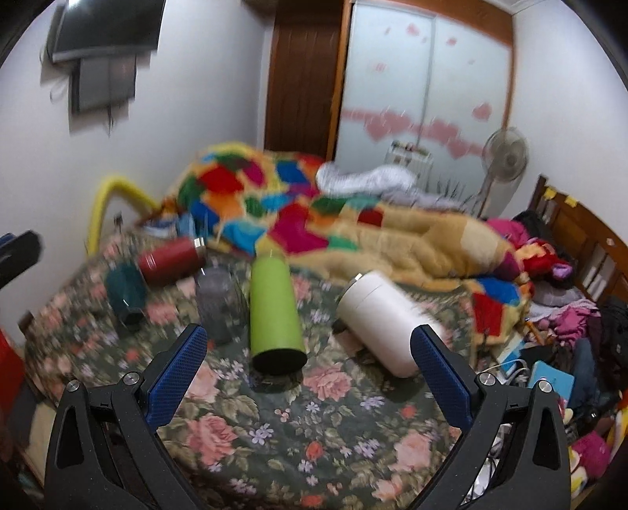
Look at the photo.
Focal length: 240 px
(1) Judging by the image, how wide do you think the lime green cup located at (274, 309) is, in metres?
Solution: 0.061 metres
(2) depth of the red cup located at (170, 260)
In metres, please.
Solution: The camera is 0.365 metres from the red cup located at (170, 260).
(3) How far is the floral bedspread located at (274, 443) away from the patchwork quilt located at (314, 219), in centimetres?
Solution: It comes to 64.1 centimetres.
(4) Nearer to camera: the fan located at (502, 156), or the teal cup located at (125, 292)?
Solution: Should be the teal cup.
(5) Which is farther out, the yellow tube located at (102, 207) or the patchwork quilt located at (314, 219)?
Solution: That's the yellow tube.
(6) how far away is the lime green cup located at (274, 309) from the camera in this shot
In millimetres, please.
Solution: Its depth is about 285 millimetres.
